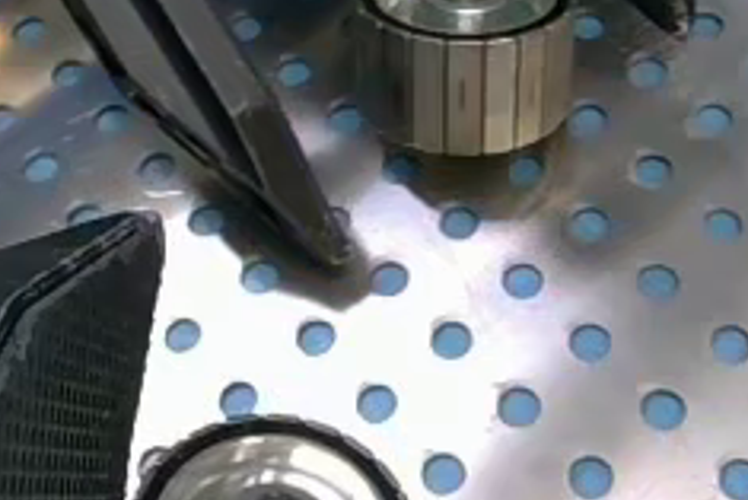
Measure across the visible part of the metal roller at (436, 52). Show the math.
Actual size ≈ 3.4 cm
Endpoints: (358, 52), (571, 52)
Size in pixels = 571 - 358 = 213 px
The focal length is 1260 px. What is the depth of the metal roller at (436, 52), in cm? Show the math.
Depth = focal length × actual size / size in pixels = 1260 × 3.4 / 213 = 20.1 cm
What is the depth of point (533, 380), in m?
0.19
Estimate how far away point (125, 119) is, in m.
0.23
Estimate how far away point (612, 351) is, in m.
0.19
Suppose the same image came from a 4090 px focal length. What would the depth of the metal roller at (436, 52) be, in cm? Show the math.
Depth = focal length × actual size / size in pixels = 4090 × 3.4 / 213 = 65.3 cm
